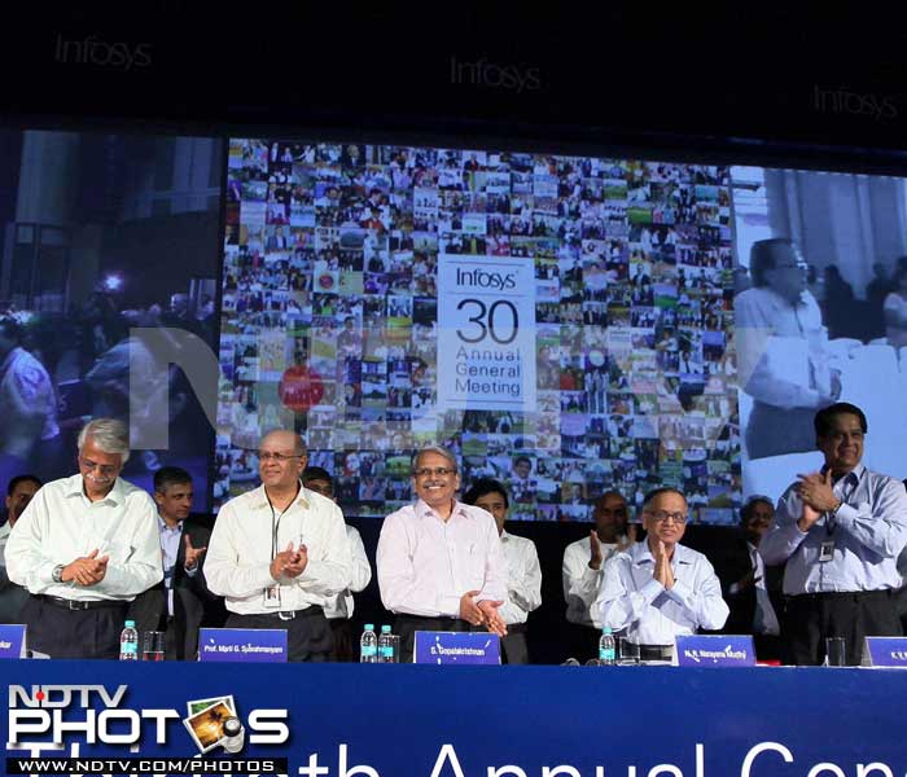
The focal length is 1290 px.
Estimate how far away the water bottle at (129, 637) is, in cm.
345.3
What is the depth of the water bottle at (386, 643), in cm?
383.2
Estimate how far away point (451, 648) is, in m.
3.373
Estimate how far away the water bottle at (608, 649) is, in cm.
397.3
